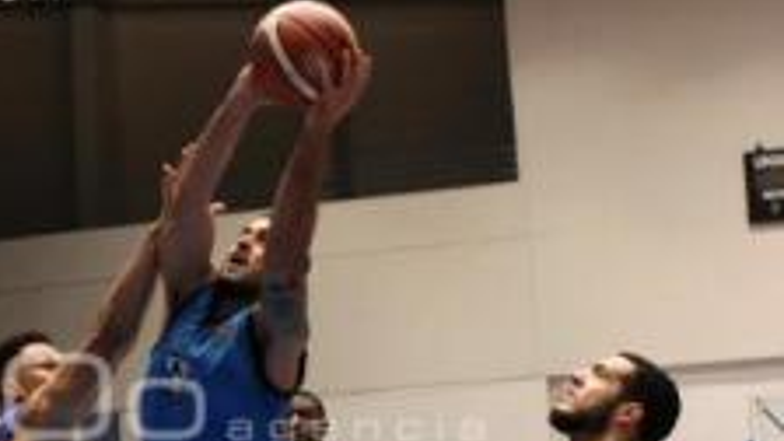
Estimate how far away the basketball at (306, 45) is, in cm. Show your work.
Edges: (252, 47), (359, 47)
Actual span: about 23.4 cm
Span in pixels = 359 - 252 = 107 px
Focal length: about 1830 px
Distance from the camera = focal length * actual span / span in pixels = 1830 * 23.4 / 107 = 400.2 cm
